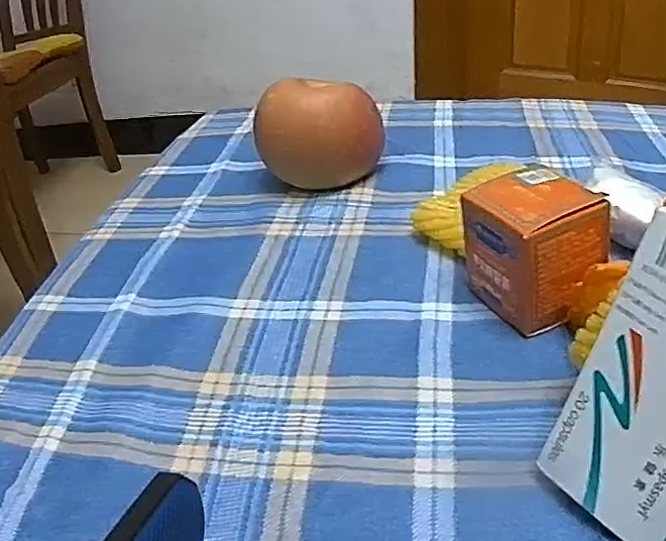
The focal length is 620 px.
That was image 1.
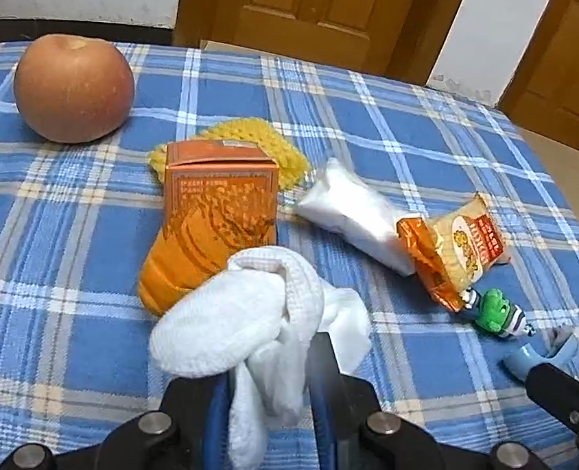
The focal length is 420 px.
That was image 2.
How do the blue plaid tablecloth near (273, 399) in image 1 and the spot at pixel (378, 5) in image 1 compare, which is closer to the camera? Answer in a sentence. That's the blue plaid tablecloth near (273, 399) in image 1.
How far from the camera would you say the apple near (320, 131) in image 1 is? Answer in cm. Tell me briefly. Depth: 33.5cm.
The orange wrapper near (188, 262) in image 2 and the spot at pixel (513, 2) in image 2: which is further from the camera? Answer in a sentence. The spot at pixel (513, 2) in image 2, it's more distant.
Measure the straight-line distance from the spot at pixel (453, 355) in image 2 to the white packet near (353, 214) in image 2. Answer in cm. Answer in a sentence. The distance is about 8.8cm.
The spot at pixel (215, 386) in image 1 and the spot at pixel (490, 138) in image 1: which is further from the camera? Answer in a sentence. It's the spot at pixel (490, 138) in image 1.
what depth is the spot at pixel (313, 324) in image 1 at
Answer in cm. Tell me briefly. 26.4cm from the camera.
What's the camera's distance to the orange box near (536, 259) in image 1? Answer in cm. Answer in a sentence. I'd say 21.8cm.
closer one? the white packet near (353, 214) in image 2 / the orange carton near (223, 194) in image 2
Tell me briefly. The orange carton, it seems.
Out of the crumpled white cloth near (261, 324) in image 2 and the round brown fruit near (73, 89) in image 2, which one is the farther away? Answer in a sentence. The round brown fruit is more distant.
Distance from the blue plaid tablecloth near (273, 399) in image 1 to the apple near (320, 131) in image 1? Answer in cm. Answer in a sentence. It comes to 16.3cm.
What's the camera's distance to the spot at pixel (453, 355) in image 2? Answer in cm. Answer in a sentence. Its depth is about 19.6cm.
